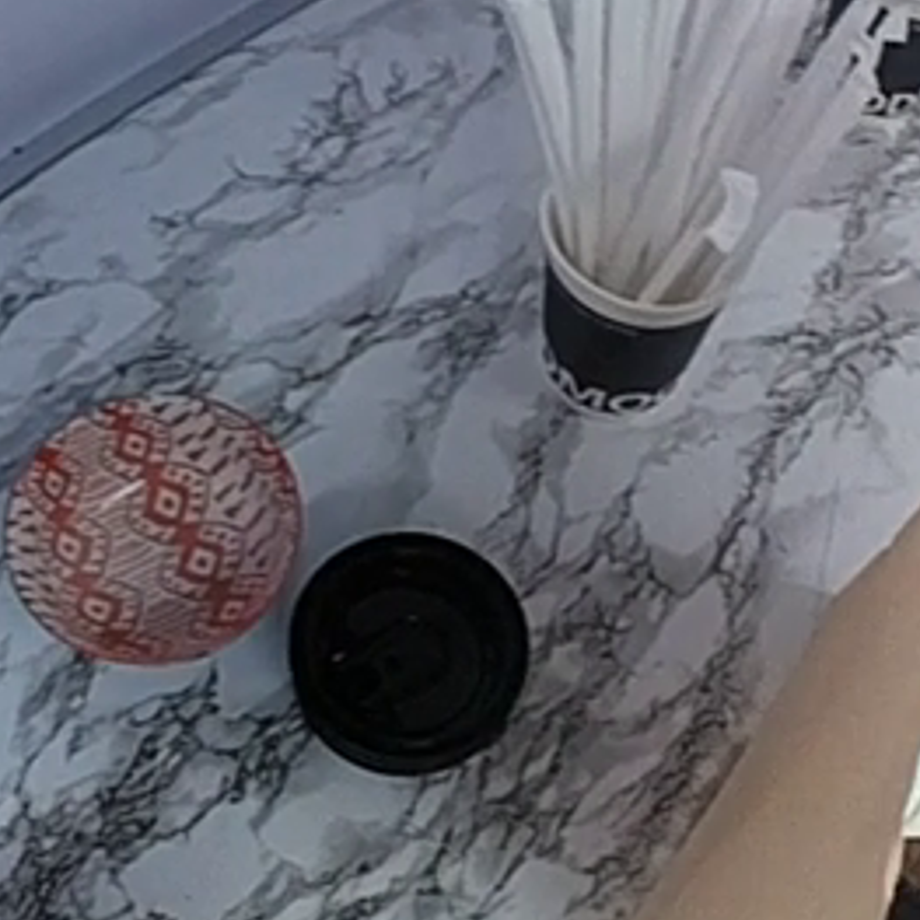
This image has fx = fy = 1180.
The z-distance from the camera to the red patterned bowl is 19.7in.
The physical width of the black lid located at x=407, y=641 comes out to 3.5in.
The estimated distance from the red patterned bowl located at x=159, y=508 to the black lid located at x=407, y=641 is 5.0in.
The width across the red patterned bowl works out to 4.7in.
